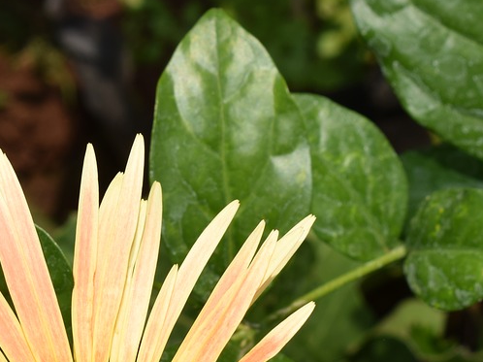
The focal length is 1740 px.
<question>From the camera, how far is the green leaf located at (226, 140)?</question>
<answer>It's about 11.2 in away.</answer>
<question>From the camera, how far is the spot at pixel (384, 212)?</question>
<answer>It's about 12.0 in away.</answer>
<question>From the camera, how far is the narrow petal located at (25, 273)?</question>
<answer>It's about 10.4 in away.</answer>
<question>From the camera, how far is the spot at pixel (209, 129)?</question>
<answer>It's about 11.2 in away.</answer>
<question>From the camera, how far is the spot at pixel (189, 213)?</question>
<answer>It's about 11.3 in away.</answer>
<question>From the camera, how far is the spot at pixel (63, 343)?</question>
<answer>It's about 10.7 in away.</answer>
